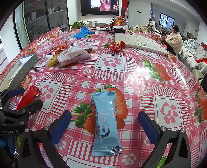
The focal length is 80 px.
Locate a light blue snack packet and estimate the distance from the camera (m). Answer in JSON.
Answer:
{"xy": [106, 124], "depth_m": 0.088}

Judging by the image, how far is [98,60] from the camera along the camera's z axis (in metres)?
0.190

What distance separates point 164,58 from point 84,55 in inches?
10.90

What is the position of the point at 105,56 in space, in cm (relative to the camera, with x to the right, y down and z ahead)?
(0.4, -8.5, 20.1)

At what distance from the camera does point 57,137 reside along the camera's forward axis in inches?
2.39

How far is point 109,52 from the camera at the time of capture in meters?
0.215

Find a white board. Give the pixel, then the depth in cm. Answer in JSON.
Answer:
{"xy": [139, 42], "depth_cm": 26.9}

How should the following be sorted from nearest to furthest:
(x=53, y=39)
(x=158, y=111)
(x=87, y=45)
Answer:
(x=158, y=111), (x=87, y=45), (x=53, y=39)

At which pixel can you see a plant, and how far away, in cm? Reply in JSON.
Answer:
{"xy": [77, 24], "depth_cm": 141.3}

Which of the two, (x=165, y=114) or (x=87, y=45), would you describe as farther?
(x=87, y=45)

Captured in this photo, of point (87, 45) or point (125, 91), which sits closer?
point (125, 91)

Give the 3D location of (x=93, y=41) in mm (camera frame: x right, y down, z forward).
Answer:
(-45, -186, 280)

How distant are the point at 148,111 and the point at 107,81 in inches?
3.52

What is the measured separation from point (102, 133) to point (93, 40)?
332 millimetres

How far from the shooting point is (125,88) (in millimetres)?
139

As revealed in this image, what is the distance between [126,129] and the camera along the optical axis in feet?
0.313

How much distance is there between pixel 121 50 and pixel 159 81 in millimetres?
146

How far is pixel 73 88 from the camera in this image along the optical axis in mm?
137

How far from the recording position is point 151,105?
0.116m

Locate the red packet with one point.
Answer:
(27, 97)

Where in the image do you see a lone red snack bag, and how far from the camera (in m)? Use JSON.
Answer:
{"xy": [117, 46], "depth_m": 0.201}

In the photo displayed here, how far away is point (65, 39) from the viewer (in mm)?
353

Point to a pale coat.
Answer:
(174, 40)
